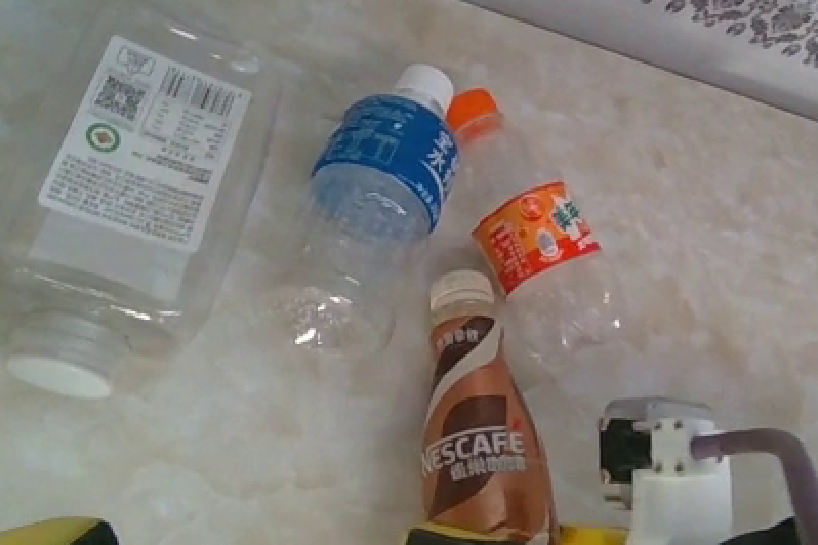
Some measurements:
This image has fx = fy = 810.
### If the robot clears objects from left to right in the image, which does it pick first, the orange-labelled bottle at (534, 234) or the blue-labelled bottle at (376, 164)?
the blue-labelled bottle

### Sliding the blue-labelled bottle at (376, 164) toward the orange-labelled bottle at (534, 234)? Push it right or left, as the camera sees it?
right

